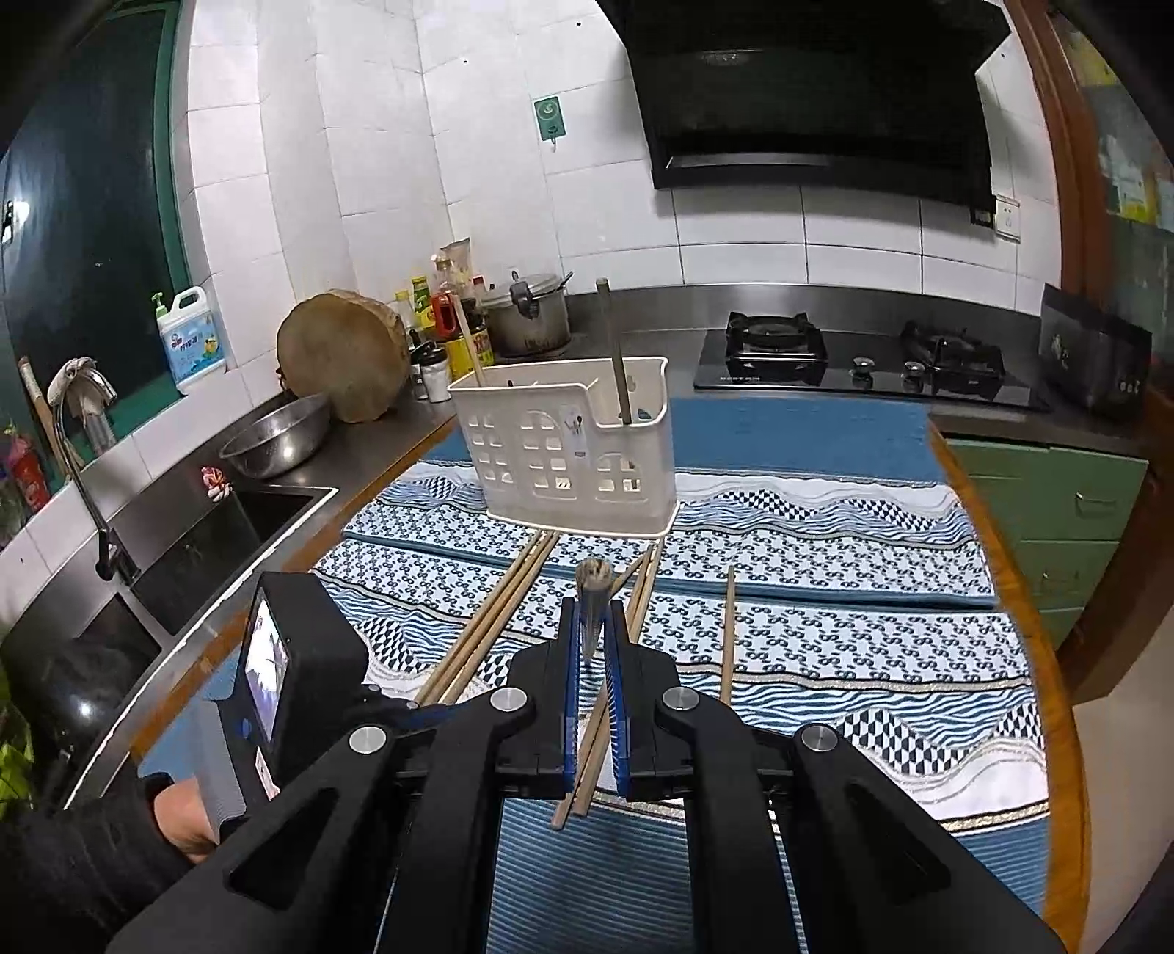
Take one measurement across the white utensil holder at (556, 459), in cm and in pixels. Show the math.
Real size ~ 15.7 cm
Opposite edges: (557, 361), (569, 532)
Apparent size = sqrt((569 - 557)**2 + (532 - 361)**2) = 171 px
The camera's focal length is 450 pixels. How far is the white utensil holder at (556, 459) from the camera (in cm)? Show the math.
Distance from the camera = focal length * real size / apparent size = 450 * 15.7 / 171 = 41.3 cm
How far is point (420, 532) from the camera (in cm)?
44.9
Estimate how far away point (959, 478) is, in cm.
37.1
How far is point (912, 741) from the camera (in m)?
0.187
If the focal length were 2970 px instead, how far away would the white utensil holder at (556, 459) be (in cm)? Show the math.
Distance from the camera = focal length * real size / apparent size = 2970 * 15.7 / 171 = 272.7 cm
